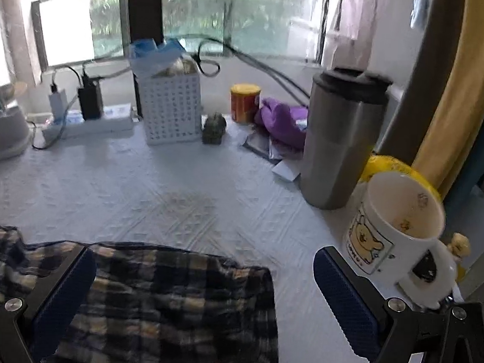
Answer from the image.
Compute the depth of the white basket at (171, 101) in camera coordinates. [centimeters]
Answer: about 38.6 cm
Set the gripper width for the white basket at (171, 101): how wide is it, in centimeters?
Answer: about 9.3 cm
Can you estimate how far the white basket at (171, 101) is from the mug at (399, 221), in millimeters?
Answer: about 357 mm
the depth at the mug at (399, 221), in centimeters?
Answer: about 24.0 cm
